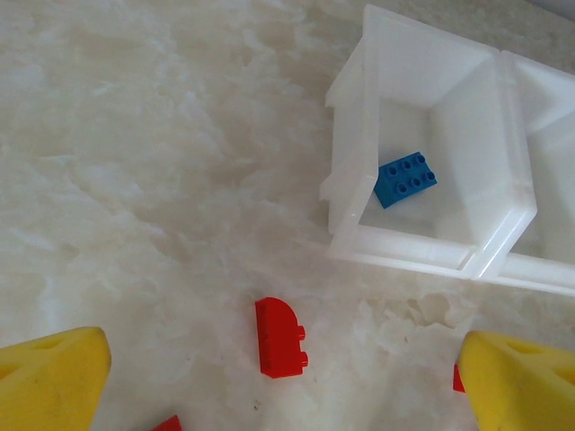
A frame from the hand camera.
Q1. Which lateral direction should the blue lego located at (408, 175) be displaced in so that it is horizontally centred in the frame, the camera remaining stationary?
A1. left

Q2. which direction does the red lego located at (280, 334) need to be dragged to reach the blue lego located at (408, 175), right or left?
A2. right

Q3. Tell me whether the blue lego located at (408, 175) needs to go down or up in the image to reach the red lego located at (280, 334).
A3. down

